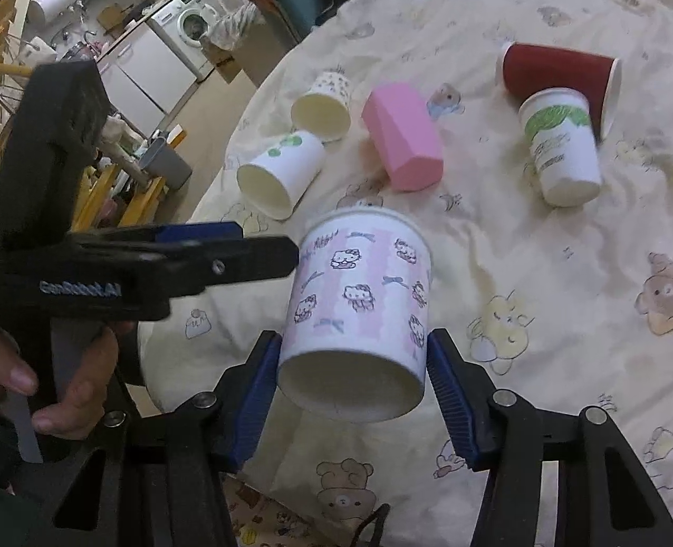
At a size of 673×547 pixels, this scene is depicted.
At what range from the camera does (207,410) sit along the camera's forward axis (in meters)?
0.072

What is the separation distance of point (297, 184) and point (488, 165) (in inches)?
7.20

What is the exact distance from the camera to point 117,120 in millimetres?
1084

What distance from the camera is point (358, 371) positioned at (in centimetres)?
9.5

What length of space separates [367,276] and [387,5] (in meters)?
0.565

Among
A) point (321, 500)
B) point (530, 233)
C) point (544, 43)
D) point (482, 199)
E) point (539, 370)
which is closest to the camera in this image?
point (539, 370)

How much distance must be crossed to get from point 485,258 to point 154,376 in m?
0.312

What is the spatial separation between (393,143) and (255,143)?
0.203 m

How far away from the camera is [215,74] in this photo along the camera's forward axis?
219.3 centimetres

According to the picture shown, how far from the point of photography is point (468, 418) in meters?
0.068

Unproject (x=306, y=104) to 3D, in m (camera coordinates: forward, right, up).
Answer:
(0.327, -0.036, 0.188)

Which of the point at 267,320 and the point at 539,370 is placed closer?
the point at 539,370

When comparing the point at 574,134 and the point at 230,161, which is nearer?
the point at 574,134

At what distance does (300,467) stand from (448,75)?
443mm

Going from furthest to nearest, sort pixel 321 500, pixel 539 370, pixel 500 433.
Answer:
pixel 321 500
pixel 539 370
pixel 500 433

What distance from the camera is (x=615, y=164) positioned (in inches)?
8.16

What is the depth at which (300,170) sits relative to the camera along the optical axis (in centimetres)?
30.6

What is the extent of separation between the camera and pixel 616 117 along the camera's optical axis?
0.217 meters

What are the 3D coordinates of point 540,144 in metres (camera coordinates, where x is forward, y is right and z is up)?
(0.205, 0.162, 0.101)

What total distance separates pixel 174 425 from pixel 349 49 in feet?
1.614

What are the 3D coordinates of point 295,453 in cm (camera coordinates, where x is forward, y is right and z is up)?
(22.0, -3.3, -13.8)

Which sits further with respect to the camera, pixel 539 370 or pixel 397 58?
pixel 397 58

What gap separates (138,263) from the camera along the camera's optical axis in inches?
3.42
